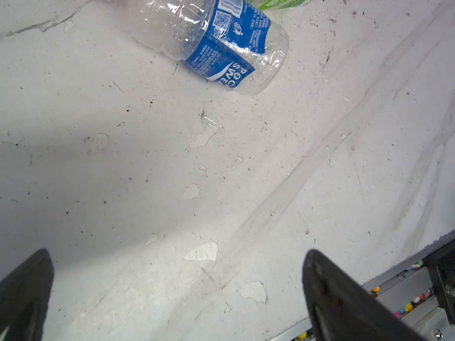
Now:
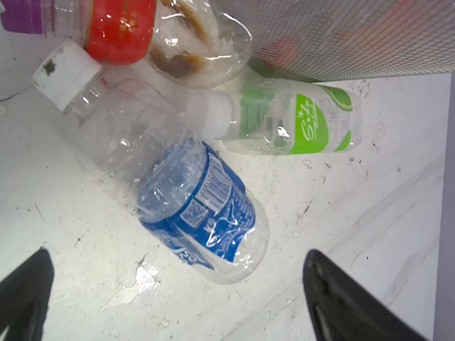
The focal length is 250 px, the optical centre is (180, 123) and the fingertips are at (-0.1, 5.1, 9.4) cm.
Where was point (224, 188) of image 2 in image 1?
[237, 0]
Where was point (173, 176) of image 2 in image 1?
out of view
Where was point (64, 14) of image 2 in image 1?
out of view
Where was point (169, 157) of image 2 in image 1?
out of view
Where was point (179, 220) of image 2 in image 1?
[213, 28]
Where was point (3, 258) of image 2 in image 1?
[105, 120]
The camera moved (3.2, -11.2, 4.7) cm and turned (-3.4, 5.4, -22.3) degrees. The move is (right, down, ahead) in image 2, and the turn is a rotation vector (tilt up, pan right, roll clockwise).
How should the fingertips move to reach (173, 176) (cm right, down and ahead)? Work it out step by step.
Same point in image 1: out of view, so can't triangulate
Depth ≈ 13.3 cm
Right of the camera = (x - centre x) × depth / focal length = (173 - 180) × 13.3 / 250 = -0.4 cm
Down from the camera = (y - centre y) × depth / focal length = (176 - 123) × 13.3 / 250 = 2.8 cm
Offset = (right, down, depth) - fingertips = (-0.4, 2.8, 13.3) - (-0.1, 5.1, 9.4) = (-0.3, -2.3, 3.9) cm
Between the fingers? no
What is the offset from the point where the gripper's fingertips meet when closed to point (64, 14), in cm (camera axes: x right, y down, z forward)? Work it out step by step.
Same point in image 1: out of view, so can't triangulate
Depth ≈ 12.3 cm
Right of the camera ≈ -5.7 cm
Down from the camera ≈ -5.0 cm
Offset = (right, down, depth) - fingertips = (-5.7, -5.0, 12.3) - (-0.1, 5.1, 9.4) = (-5.6, -10.1, 2.9) cm
Between the fingers? no
